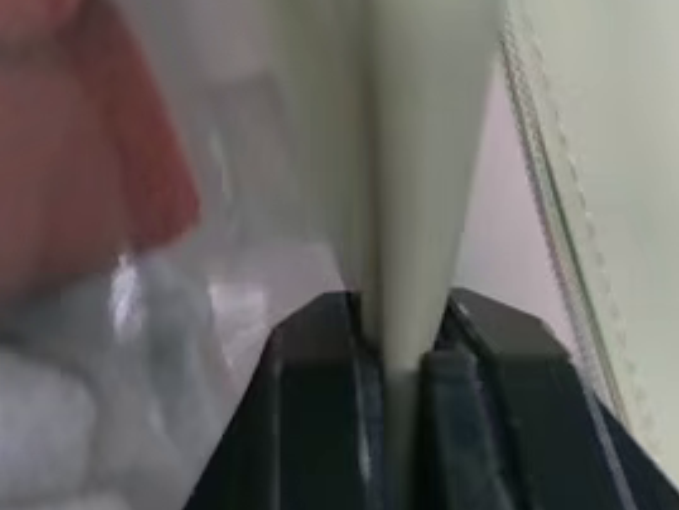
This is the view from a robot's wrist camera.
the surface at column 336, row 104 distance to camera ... 73 millimetres
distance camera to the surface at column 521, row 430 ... 68 millimetres
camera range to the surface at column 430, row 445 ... 69 millimetres
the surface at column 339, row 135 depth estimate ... 74 millimetres
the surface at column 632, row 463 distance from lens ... 68 millimetres
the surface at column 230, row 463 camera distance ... 67 millimetres
